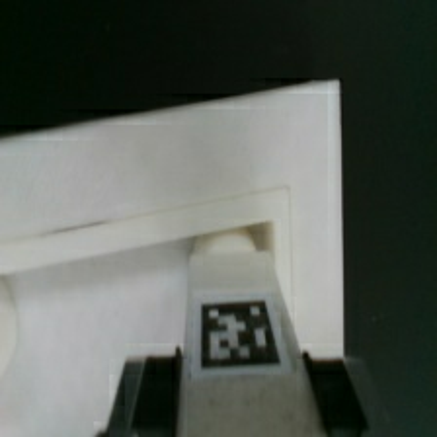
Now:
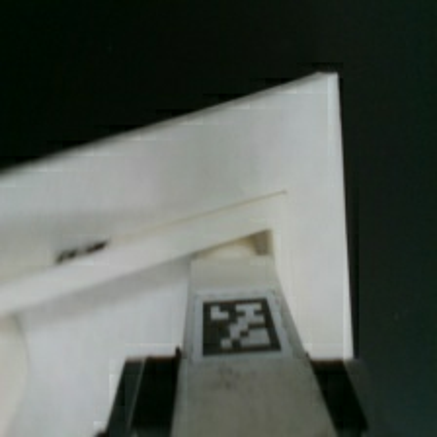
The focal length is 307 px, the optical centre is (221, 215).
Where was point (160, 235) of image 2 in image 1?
[159, 217]
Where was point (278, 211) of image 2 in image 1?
[277, 206]
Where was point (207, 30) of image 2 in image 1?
[209, 21]
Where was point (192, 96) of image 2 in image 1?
[190, 84]
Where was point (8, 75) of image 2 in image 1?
out of view
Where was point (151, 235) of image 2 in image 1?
[149, 215]
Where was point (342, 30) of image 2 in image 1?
[336, 46]
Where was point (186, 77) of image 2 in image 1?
[185, 63]
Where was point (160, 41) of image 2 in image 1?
[161, 23]
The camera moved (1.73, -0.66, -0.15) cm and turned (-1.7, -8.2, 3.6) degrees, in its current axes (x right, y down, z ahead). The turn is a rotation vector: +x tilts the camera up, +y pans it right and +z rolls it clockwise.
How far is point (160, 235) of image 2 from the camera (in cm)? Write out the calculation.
Same point in image 1: (159, 217)
Lens distortion: small, but non-square pixels can throw off triangulation
Depth ≈ 12.2 cm
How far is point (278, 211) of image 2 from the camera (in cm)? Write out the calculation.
Same point in image 1: (277, 206)
Lens distortion: small
With the camera's turn undone = (277, 206) rotated by (1.7, 8.2, -3.6) degrees = (323, 191)
Parallax in x = 323 - 278 = 45 px
Pixels from centre = 323 - 221 = 102 px
Depth = (focal length · move right - pixels from centre · move ahead) / parallax = (307 · 1.73 - 102 · (-0.15)) / 45 = (531.11 - (-15.3)) / 45 = 546.41 / 45 = 12.1 cm
